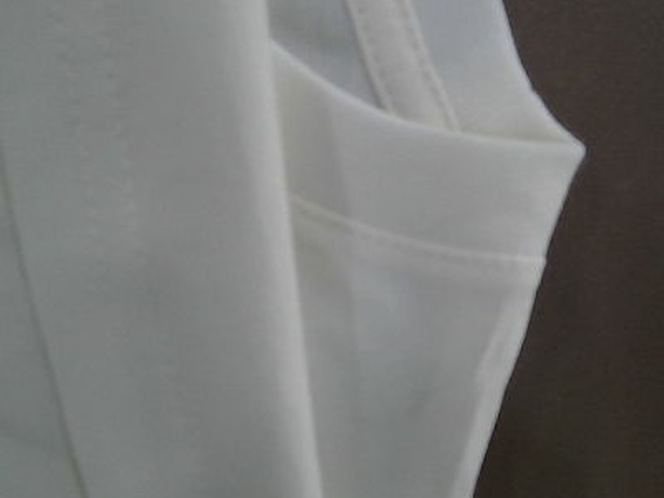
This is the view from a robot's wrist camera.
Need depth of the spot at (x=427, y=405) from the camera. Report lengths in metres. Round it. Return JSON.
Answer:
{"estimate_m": 0.15}
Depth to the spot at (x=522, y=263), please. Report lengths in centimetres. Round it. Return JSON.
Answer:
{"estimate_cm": 15}
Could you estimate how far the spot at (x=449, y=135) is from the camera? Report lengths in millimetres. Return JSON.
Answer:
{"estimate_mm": 143}
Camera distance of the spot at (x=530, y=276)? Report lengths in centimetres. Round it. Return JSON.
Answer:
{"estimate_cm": 15}
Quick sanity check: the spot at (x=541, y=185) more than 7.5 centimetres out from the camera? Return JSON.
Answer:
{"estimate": true}
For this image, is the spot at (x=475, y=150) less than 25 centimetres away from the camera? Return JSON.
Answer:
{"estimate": true}
